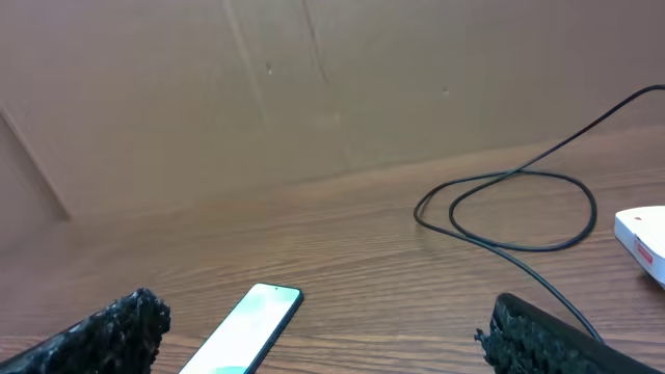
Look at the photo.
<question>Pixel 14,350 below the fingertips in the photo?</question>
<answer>Yes.</answer>
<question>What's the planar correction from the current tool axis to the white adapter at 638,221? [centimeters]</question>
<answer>28.1 centimeters to the right; 8.6 centimeters down.</answer>
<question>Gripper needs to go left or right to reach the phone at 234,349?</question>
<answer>Left.</answer>
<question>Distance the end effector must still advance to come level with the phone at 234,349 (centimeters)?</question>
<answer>16.4 centimeters.</answer>
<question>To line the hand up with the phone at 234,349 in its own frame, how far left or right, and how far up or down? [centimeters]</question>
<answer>9.6 centimeters to the left; 21.7 centimeters down.</answer>
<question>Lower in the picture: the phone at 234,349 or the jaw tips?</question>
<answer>The phone at 234,349.</answer>
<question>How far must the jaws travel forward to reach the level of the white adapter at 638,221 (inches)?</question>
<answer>7.6 inches.</answer>
